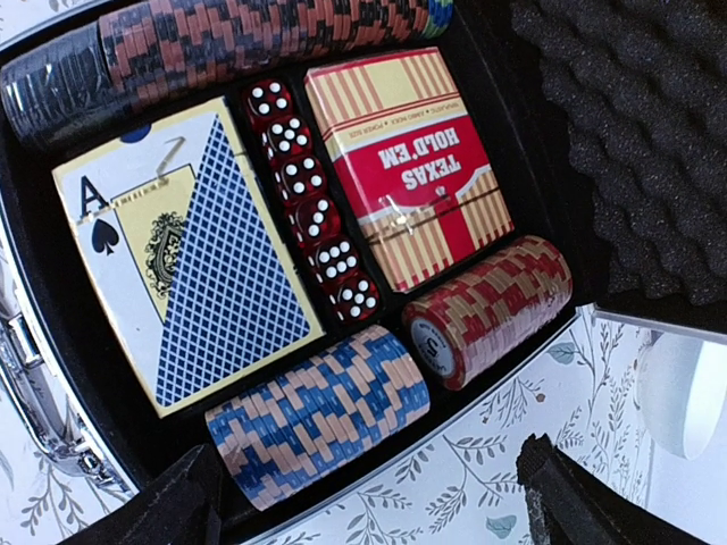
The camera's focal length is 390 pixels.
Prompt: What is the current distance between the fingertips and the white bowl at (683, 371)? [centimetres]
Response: 23.8 cm

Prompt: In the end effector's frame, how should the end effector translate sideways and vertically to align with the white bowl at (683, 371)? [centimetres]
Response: 21.4 cm right, then 5.8 cm down

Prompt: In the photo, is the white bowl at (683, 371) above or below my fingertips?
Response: above

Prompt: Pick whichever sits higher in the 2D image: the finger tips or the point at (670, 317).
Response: the point at (670, 317)

